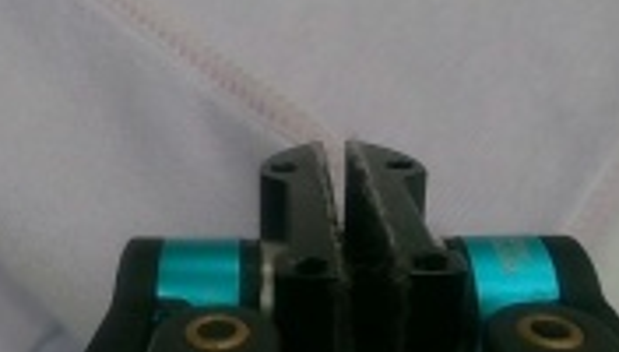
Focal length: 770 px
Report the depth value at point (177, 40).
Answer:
15.3 cm.
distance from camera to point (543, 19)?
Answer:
15.1 cm.
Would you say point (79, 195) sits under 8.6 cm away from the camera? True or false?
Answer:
False.
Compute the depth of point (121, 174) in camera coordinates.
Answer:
13.4 cm.
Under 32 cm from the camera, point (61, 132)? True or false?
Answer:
True.
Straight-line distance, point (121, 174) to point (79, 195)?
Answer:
0.8 cm.
